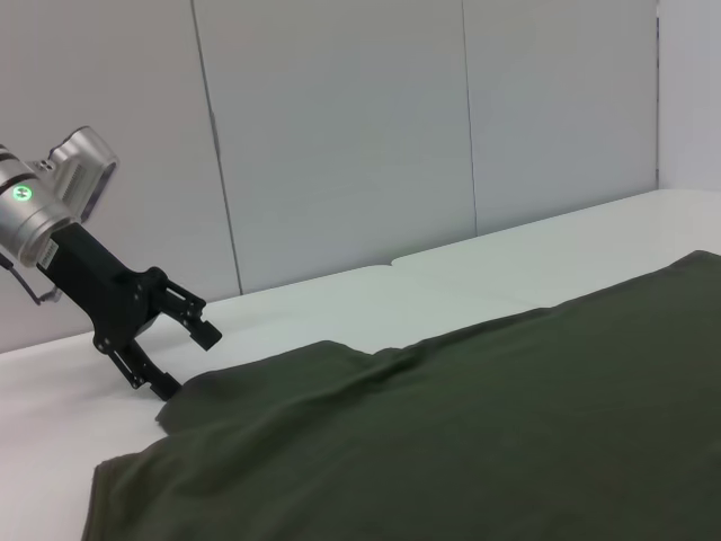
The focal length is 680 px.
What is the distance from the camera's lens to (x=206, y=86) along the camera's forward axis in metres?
0.808

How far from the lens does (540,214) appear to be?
1.112 m

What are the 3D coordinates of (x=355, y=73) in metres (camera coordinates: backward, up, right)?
(-0.900, 0.261, -0.016)

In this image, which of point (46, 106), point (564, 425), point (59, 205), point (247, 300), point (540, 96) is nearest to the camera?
point (564, 425)

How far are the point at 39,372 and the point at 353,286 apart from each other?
357mm

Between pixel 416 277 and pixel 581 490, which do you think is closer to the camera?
pixel 581 490

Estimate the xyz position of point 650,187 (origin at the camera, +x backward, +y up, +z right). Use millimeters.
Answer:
(-1224, 151, 504)

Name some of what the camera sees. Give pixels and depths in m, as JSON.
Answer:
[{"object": "grey panelled wall", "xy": [338, 136], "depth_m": 0.903}]

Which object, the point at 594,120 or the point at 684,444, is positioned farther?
the point at 594,120

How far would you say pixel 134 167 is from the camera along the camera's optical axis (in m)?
0.785

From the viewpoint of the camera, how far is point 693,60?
110.5 cm

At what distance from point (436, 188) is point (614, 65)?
0.393 m

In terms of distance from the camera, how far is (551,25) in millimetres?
1050

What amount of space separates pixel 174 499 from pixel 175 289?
218 millimetres

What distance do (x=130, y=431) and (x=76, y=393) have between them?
11.8 centimetres

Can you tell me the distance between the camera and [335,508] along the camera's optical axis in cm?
38.0

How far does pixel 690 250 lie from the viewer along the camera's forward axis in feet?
2.710

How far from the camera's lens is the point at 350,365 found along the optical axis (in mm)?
581
